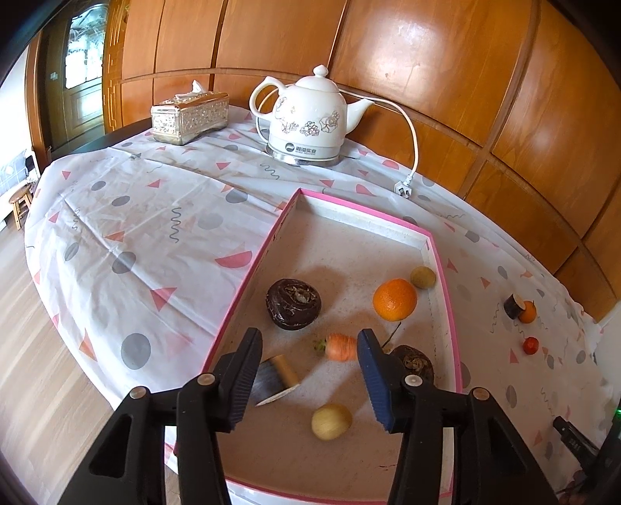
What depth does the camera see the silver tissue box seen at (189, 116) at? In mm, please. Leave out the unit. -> 385
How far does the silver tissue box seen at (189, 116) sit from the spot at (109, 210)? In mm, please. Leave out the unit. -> 284
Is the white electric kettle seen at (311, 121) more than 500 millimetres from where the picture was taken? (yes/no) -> No
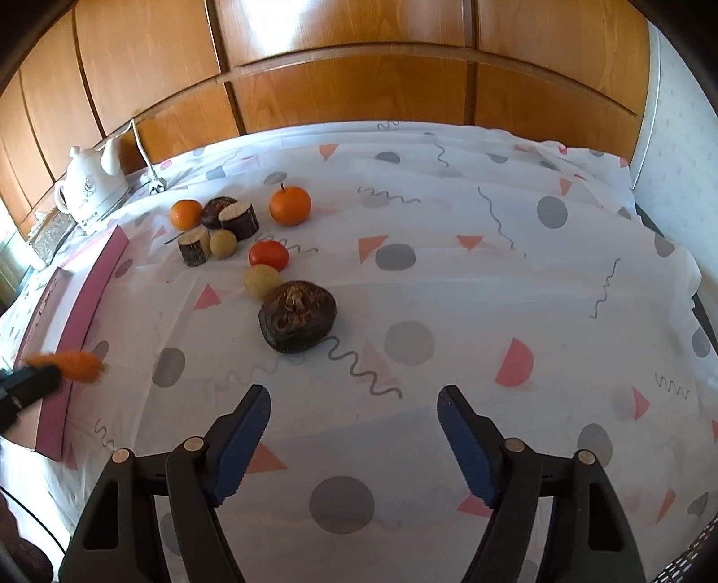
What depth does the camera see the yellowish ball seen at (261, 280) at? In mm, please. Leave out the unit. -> 181
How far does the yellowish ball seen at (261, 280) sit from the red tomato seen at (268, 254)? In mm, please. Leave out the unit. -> 27
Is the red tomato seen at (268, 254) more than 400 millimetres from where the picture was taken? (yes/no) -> No
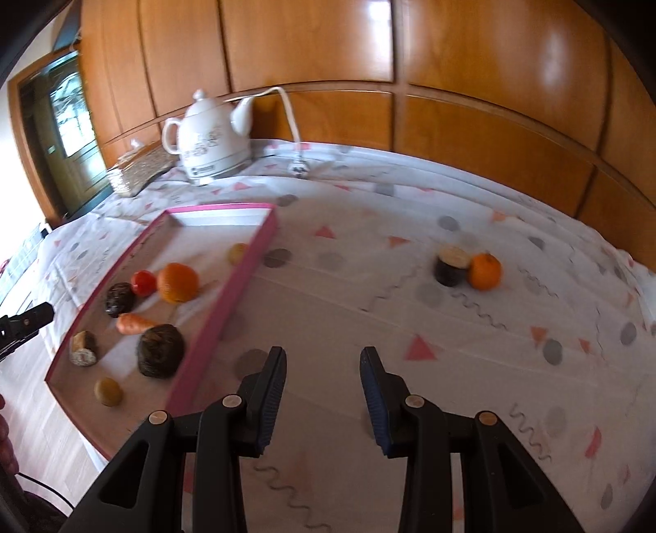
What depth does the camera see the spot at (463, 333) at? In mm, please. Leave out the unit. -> 194
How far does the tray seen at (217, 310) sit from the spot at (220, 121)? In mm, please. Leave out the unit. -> 388
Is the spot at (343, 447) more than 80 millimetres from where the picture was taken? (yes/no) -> Yes
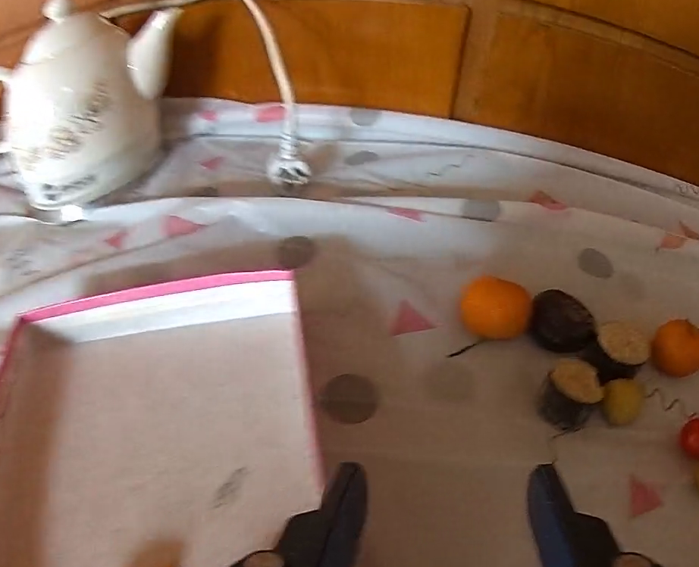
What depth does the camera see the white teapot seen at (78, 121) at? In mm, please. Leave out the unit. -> 321
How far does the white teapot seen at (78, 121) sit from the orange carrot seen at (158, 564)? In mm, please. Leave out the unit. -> 328
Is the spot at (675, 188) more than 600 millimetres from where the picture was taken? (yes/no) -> No
